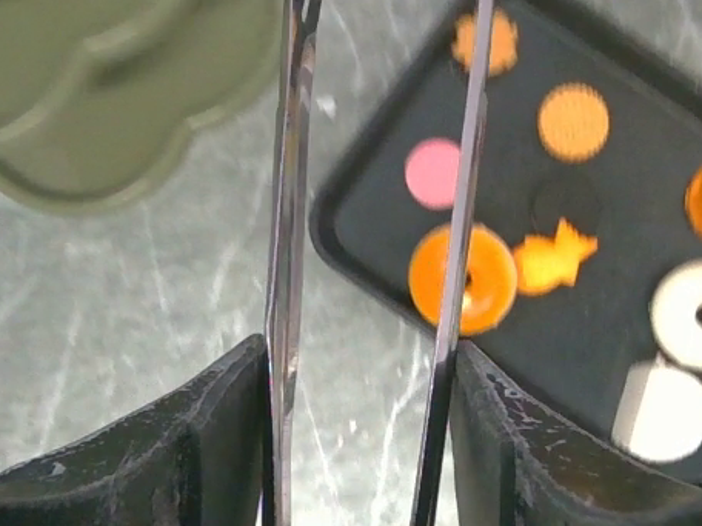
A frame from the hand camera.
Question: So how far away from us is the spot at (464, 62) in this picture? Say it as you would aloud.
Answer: Forty-five centimetres

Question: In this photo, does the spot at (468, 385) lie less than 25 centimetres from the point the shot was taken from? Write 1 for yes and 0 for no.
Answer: 1

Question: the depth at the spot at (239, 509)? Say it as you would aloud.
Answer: Twelve centimetres

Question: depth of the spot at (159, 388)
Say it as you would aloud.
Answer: Forty-seven centimetres

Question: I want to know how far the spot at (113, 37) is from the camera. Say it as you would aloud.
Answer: Thirty-three centimetres

